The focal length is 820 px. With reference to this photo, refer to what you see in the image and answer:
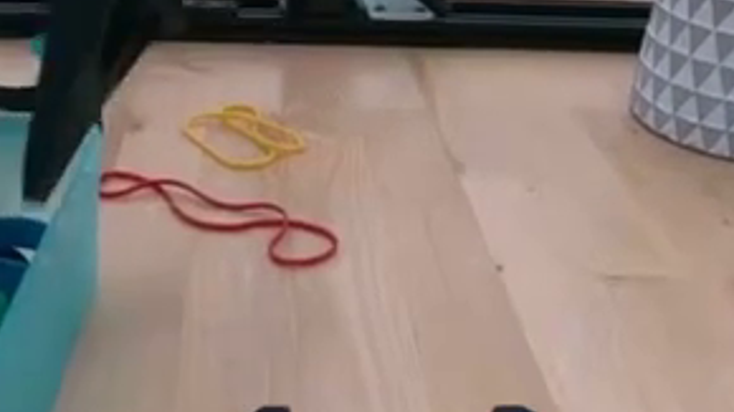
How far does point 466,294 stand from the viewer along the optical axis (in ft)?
1.189

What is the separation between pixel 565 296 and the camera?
367mm

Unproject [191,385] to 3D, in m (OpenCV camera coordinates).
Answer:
(-0.066, 0.067, 0.297)

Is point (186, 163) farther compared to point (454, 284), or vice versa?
point (186, 163)

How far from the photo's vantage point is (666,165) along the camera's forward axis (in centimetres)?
49.3

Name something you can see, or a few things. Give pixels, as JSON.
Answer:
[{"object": "yellow band", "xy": [229, 137]}, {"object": "red band", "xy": [229, 213]}]

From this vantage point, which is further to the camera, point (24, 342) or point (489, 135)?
point (489, 135)

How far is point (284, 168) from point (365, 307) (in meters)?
0.132

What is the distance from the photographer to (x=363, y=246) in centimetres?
39.0

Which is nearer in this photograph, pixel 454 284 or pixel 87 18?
pixel 87 18

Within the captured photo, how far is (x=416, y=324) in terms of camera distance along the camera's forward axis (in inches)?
13.36

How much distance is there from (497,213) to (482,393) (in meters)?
0.139

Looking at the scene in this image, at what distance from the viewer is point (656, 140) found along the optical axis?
52.5cm

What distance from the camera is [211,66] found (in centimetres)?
58.2

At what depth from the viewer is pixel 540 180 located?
1.523 ft

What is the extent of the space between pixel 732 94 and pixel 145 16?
1.167 ft

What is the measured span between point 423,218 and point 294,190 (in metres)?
0.069

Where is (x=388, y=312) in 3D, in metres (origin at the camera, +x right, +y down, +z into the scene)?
(0.009, 0.045, 0.347)
